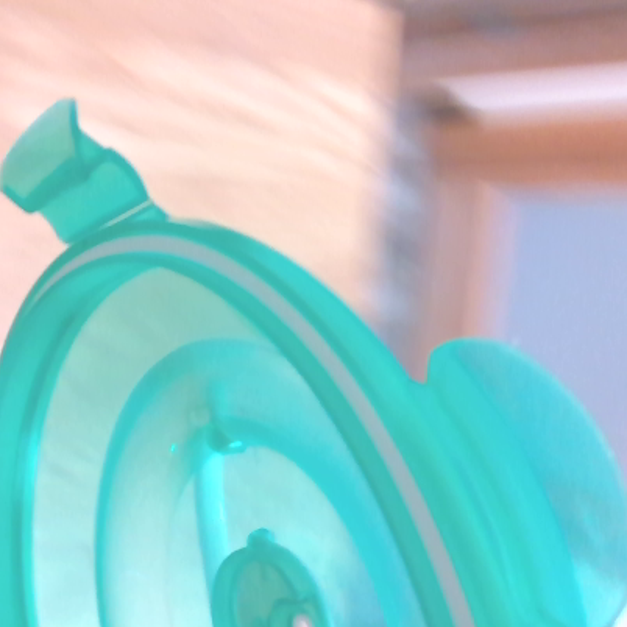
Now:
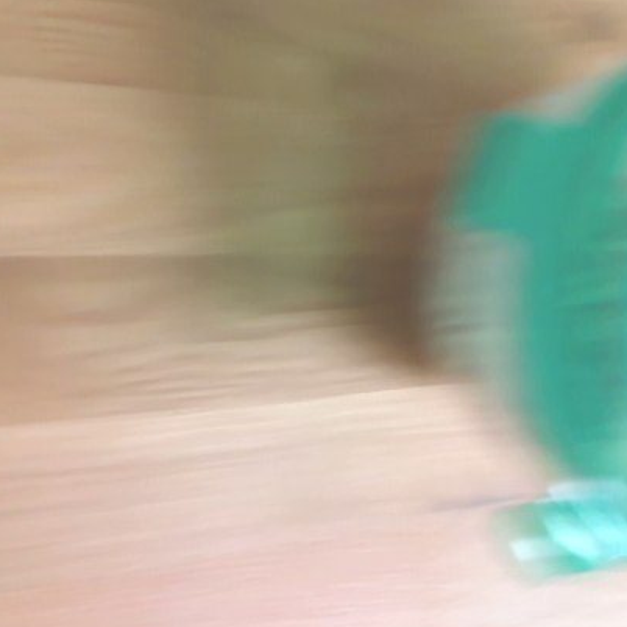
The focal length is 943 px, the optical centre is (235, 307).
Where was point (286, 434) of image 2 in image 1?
out of view
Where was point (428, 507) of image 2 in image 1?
out of view
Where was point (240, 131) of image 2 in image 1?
out of view
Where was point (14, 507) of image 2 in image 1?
out of view
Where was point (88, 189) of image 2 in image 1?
out of view
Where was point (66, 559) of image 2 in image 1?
out of view
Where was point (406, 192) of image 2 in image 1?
out of view
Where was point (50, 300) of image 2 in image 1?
out of view
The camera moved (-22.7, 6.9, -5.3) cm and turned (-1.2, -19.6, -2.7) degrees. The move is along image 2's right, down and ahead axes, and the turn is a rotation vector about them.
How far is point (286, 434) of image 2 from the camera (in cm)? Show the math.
Same point in image 1: out of view, so can't triangulate
Depth by eye ≈ 32.9 cm
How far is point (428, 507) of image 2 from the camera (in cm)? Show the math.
Same point in image 1: out of view, so can't triangulate
Depth by eye ≈ 36.0 cm
